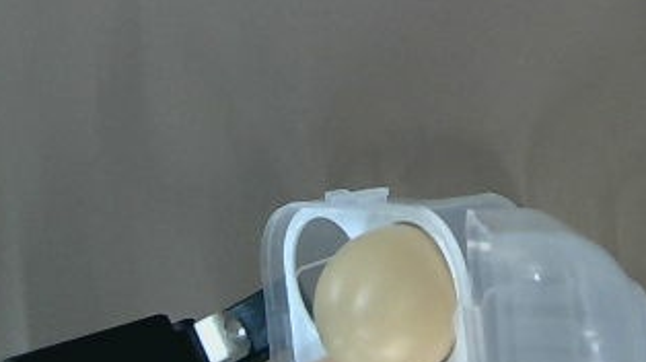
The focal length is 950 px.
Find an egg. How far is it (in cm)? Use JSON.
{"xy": [385, 293], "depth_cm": 26.5}
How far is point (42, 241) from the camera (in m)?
0.613
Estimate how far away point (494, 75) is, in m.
0.301
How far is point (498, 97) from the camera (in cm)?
30.0
